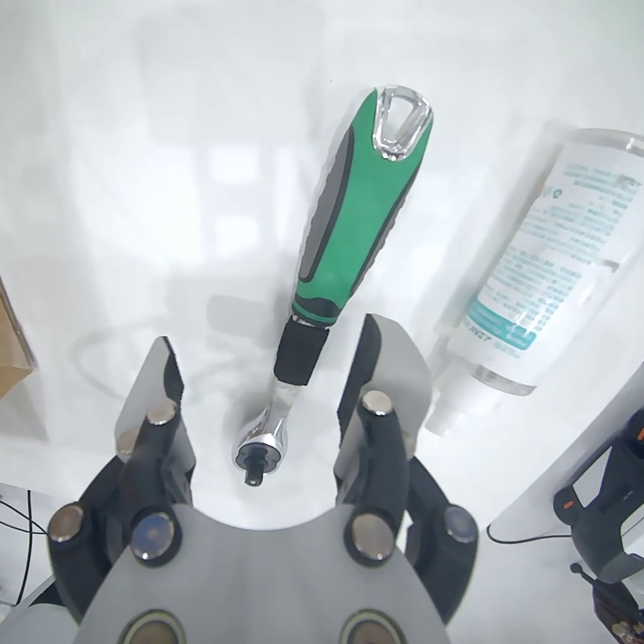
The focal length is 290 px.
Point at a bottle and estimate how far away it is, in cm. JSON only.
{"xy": [588, 218], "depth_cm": 8.7}
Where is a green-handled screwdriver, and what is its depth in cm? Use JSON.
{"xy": [376, 164], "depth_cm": 9.6}
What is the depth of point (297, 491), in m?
0.228
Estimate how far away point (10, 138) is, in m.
0.115
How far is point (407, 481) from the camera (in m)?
0.068
